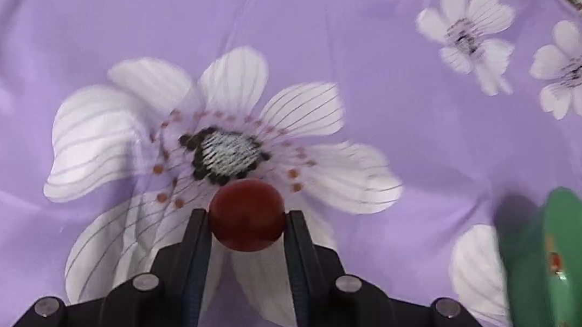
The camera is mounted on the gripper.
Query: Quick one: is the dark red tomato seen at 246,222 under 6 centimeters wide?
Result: yep
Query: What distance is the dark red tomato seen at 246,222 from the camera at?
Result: 11.3 centimeters
